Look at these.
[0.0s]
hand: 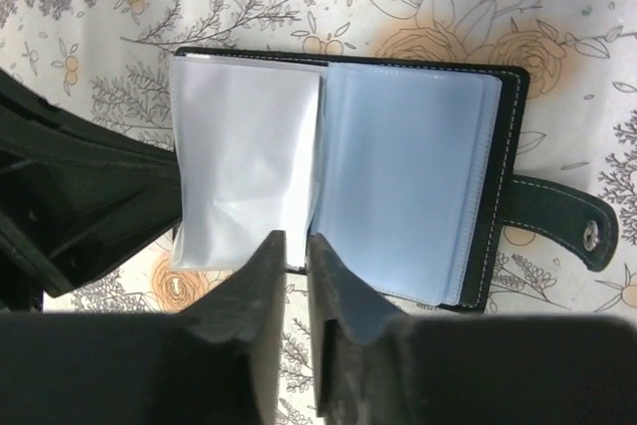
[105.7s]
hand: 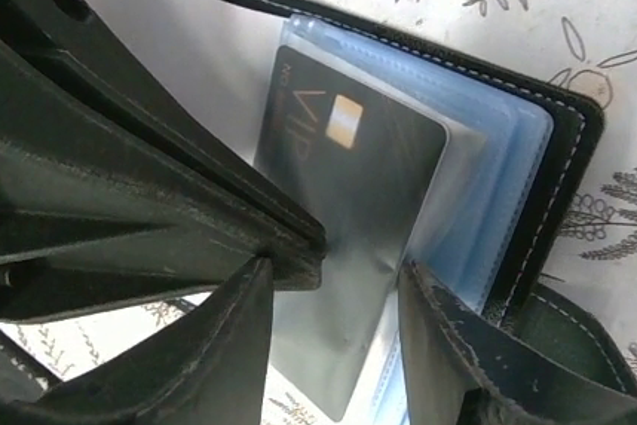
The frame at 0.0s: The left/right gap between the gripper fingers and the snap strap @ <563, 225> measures 10.0 centimetres right.
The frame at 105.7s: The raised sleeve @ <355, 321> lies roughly 1.7 centimetres from the fingertips.
